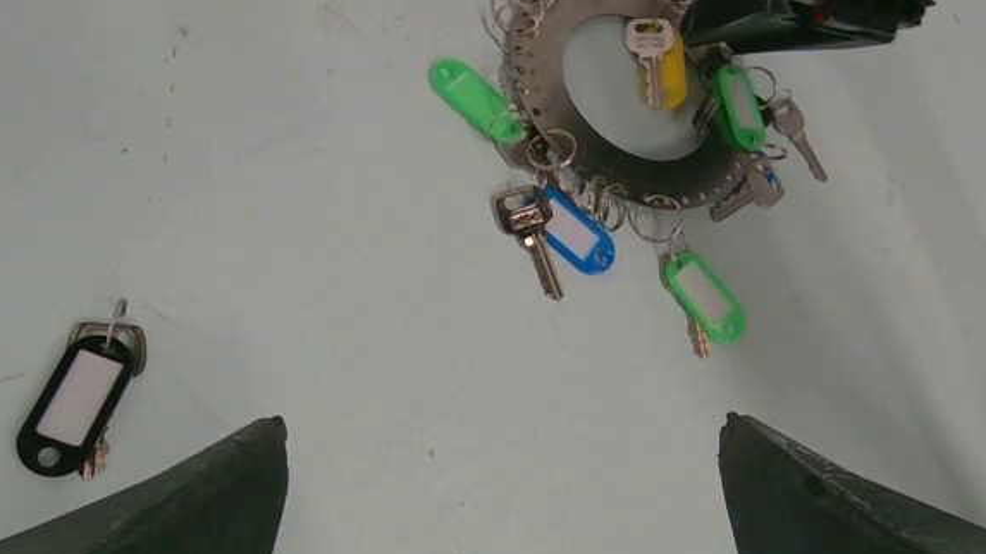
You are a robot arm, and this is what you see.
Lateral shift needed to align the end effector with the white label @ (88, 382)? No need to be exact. 136mm to the left.
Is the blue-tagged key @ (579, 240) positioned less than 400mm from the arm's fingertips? Yes.
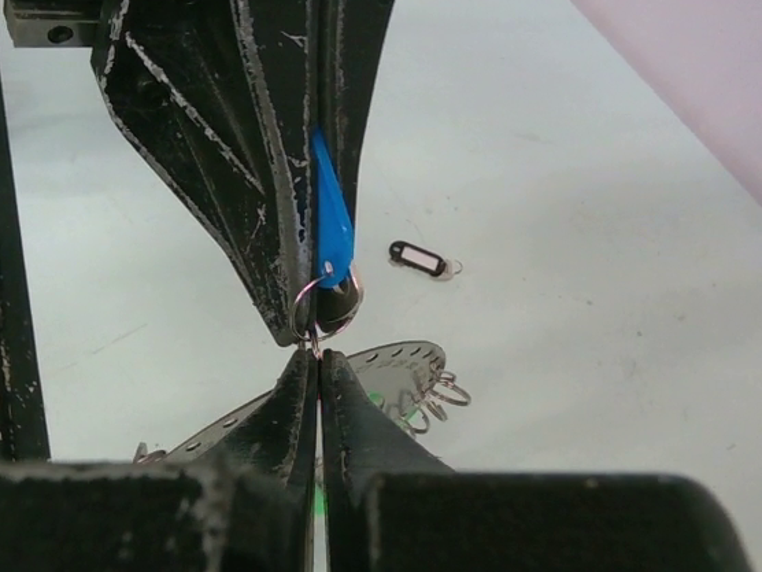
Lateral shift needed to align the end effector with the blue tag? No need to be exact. 3mm to the right.
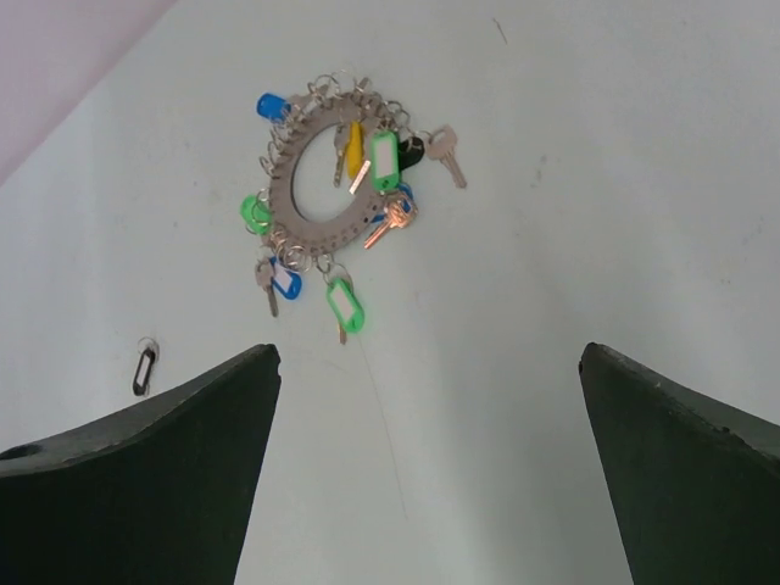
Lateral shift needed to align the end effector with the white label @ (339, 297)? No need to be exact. 72mm to the left.
